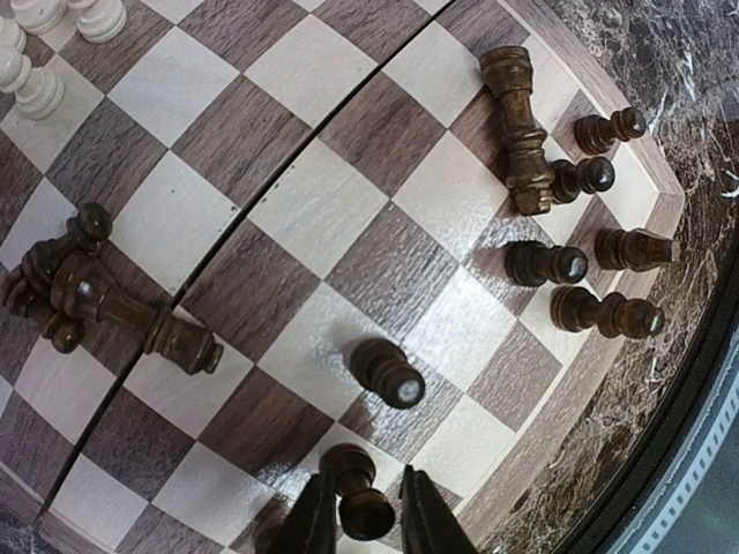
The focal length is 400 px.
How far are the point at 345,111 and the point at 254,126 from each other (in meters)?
0.03

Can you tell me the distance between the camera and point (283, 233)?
0.353 ft

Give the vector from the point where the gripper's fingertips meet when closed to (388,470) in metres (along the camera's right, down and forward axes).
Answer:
(0.007, 0.008, 0.026)

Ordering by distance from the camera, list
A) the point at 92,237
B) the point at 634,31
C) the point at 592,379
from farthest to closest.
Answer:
1. the point at 634,31
2. the point at 592,379
3. the point at 92,237

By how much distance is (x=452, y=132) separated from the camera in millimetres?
118

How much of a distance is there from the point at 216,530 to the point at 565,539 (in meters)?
0.19

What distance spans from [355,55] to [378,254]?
6.2cm

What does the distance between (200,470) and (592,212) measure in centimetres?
16.4

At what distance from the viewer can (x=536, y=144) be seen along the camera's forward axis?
0.361ft

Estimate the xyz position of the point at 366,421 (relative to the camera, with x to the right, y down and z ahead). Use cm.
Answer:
(0.2, 4.4, 11.6)

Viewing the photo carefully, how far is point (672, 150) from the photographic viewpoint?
0.584 ft

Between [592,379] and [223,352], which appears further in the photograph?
[592,379]

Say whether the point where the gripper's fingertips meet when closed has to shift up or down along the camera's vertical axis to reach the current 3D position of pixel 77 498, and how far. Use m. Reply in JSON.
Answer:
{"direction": "down", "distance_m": 0.019}

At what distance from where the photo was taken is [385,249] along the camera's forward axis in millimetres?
115

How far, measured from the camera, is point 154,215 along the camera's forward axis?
9.9 cm

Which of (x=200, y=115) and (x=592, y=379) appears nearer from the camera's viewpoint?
(x=200, y=115)

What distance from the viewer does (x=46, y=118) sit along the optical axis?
8.9 cm

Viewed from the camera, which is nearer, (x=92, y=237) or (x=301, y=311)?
(x=92, y=237)

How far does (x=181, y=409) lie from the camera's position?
10.3 cm

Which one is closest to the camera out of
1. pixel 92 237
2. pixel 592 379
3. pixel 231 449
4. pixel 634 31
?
pixel 92 237

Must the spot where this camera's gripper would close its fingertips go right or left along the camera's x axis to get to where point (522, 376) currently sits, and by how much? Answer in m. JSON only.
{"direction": "right", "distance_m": 0.055}

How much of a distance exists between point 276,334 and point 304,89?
71 mm

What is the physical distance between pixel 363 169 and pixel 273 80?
3.8 cm

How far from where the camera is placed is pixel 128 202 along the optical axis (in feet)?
0.32

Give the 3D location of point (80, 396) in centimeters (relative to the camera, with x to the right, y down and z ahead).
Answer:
(-8.4, 3.6, 9.6)

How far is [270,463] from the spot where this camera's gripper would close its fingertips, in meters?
0.03

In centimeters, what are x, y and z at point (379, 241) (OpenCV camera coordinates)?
(0.6, -1.1, 11.4)
